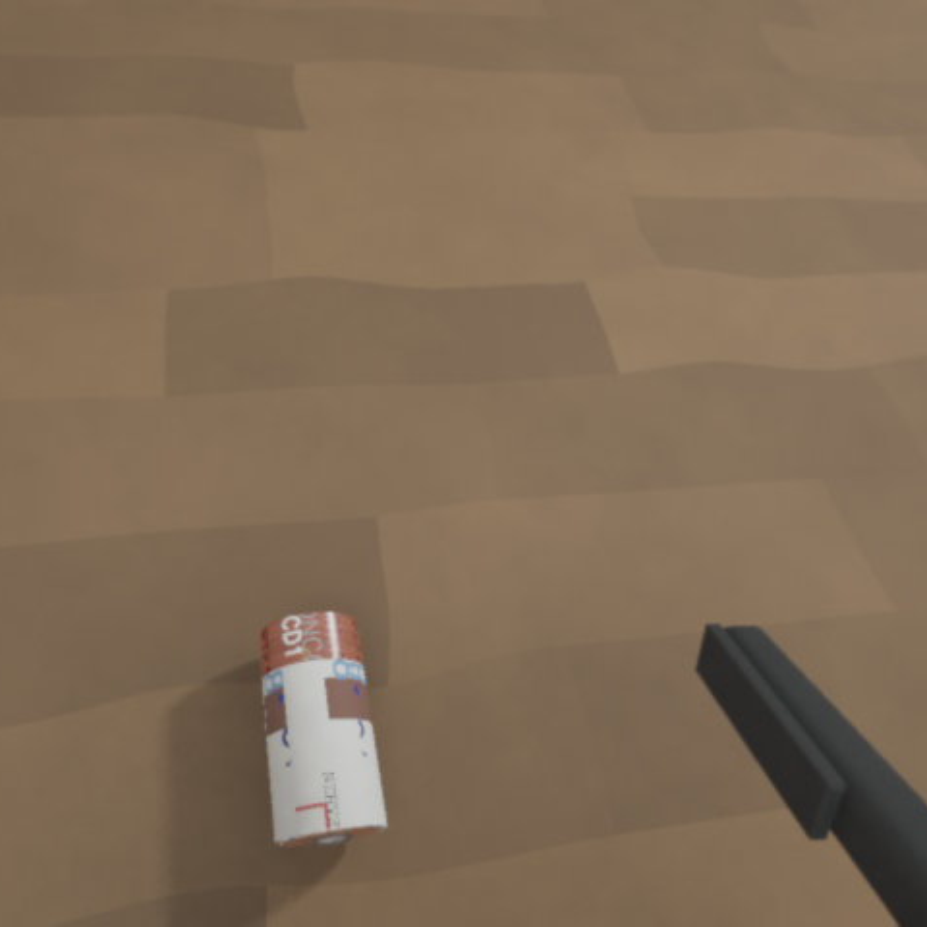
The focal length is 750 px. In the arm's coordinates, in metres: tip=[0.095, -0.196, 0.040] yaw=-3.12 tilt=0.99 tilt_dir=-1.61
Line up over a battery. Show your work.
Battery: pixel (319, 730)
Spot straight below the gripper: (305, 754)
Gap right in the picture ≈ 0.003 m
Gap up in the picture ≈ 0.005 m
Picture right, in the arm's axes = (cos(yaw), sin(yaw)) = (cos(-3.12), sin(-3.12)) = (-1.000, -0.022)
Picture up, in the arm's axes = (-sin(yaw), cos(yaw)) = (0.022, -1.000)
Move = gap right * picture right + gap up * picture up = 0.003 * (-1.000, -0.022) + 0.005 * (0.022, -1.000) = (-0.003, -0.005) m
Target = tip + move = (0.095, -0.196) + (-0.003, -0.005) = (0.092, -0.201) m
Distance to move = sqrt((-0.003)^2 + (-0.005)^2) = 0.006 m
Already lined up (within 0.02 m)? 0.006 < 0.02, so yes
